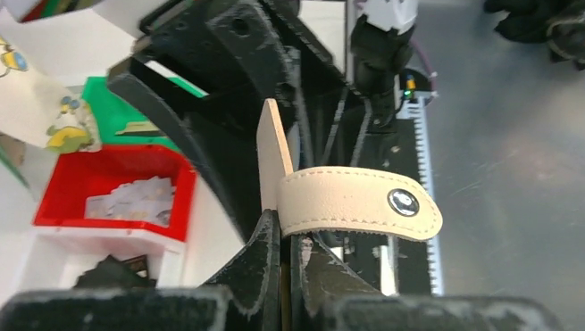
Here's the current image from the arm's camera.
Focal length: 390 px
(1) Is the separation between the point at column 204, row 200 and the camera under 24 cm?
Solution: Nope.
(2) Which of the two, the point at column 308, row 259 or the point at column 139, row 252, is further from the camera?
Solution: The point at column 139, row 252.
(3) So how far away from us is the point at column 509, row 105 in this picture?
Solution: Approx. 64.7 cm.
(4) Give me the depth of the point at column 456, row 156.
Solution: Approx. 59.9 cm.
(5) Can you measure the point at column 106, row 176 to the point at column 456, row 156?
Solution: Approx. 53.5 cm.
(6) distance from camera to the point at column 106, row 176?
Solution: Approx. 57.7 cm.
(7) distance from camera to the point at column 193, row 246?
Solution: Approx. 53.3 cm.
(8) Give an estimate of the distance between the point at column 139, row 252 and the point at column 193, row 246.
Solution: Approx. 6.9 cm.
